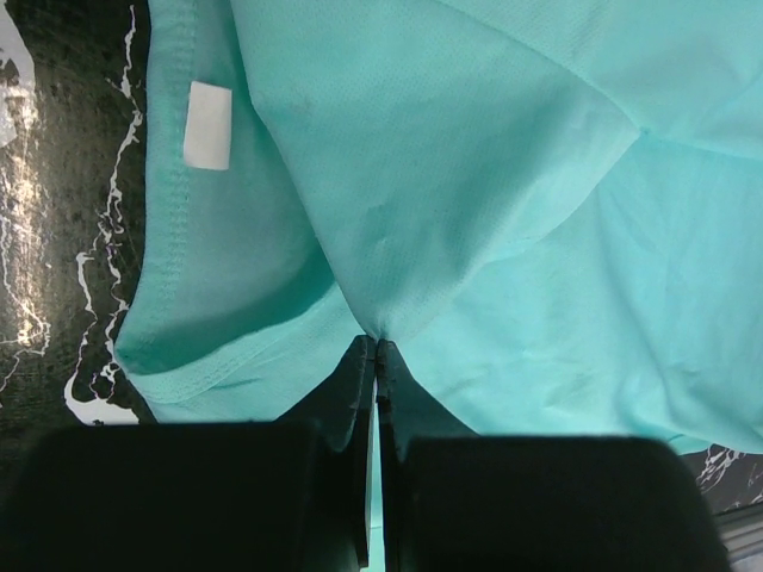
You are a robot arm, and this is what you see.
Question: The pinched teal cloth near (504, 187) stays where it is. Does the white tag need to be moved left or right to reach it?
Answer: right

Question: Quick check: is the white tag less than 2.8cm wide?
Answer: yes

